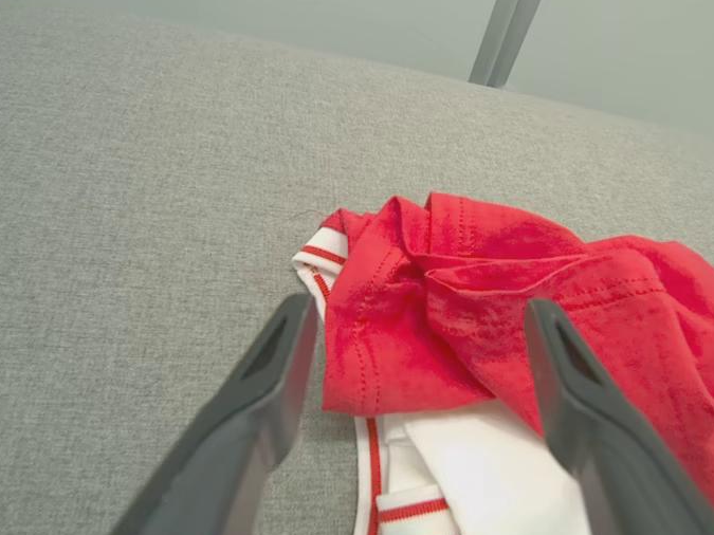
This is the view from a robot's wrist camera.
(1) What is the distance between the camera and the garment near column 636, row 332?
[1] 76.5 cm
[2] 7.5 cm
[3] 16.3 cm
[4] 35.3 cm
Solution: 3
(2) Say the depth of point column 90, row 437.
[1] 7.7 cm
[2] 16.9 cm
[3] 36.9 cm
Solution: 2
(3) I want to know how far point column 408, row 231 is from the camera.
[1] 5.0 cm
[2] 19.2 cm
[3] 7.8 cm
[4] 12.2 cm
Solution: 2
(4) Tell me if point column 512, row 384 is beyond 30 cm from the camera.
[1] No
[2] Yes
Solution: 1
